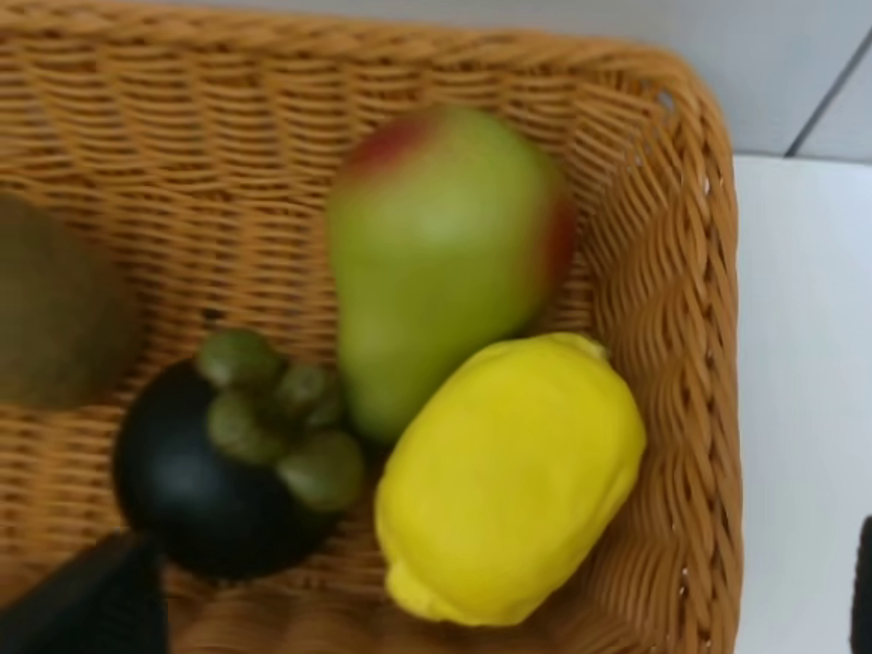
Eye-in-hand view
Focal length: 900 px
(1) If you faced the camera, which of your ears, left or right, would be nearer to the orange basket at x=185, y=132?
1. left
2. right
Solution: 2
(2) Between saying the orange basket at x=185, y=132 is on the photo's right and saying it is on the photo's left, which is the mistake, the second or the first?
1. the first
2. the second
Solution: 1
